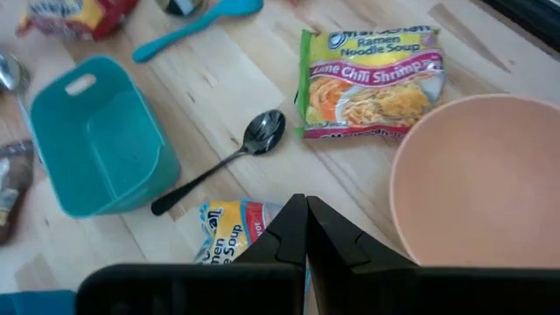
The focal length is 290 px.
For someone looking through this camera's viewfinder, is the teal rectangular plastic bin @ <96, 139> on their right or left?
left
If horizontal pixel positions are counted from the image's right edge, is the yellow-and-white noodle packet @ <229, 229>'s value larger or smaller than the gripper's?
larger
Would the NumPy slice img[:, :img.shape[1] // 2] include the part of the wide peach-coloured bowl @ <481, 183>?
no
